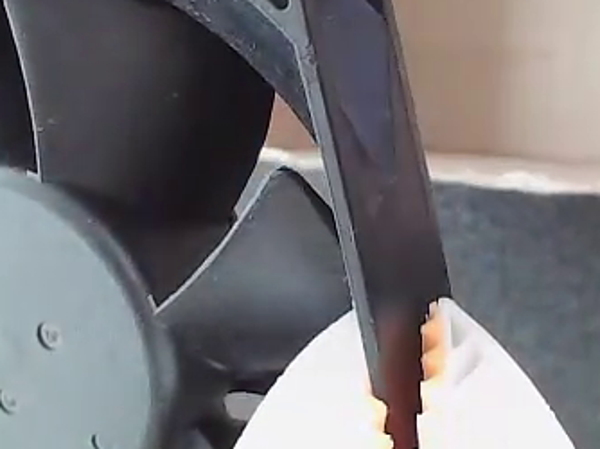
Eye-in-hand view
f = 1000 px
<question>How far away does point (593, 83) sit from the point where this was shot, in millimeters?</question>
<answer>314 mm.</answer>
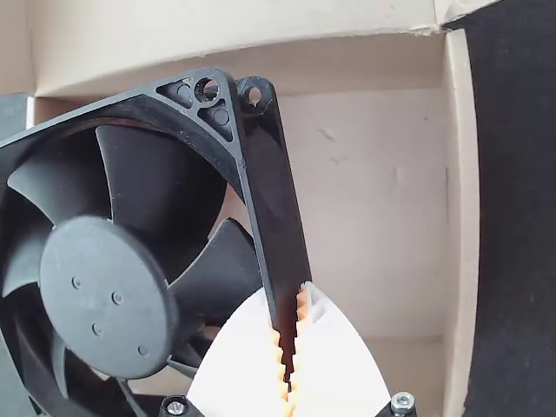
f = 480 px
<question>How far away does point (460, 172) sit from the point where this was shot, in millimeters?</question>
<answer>131 mm.</answer>
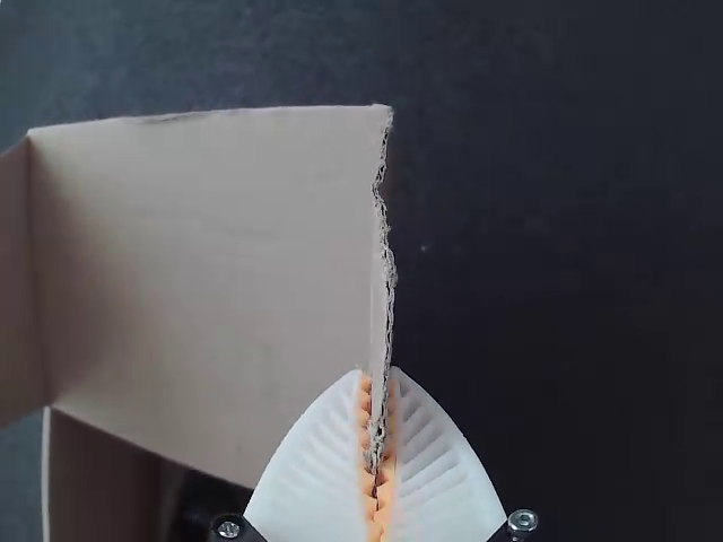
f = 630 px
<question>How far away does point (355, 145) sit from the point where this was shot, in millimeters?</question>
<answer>163 mm.</answer>
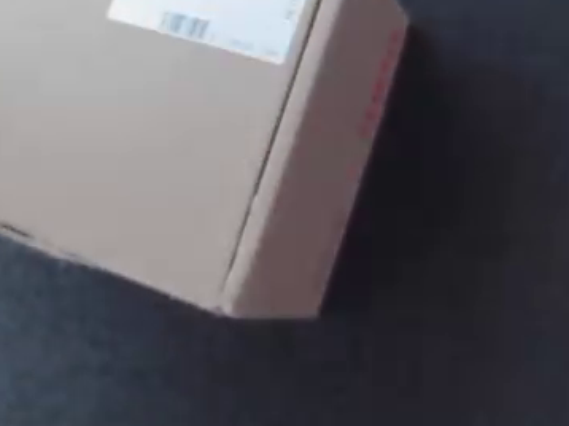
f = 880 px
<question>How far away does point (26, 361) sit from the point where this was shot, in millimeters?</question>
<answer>387 mm.</answer>
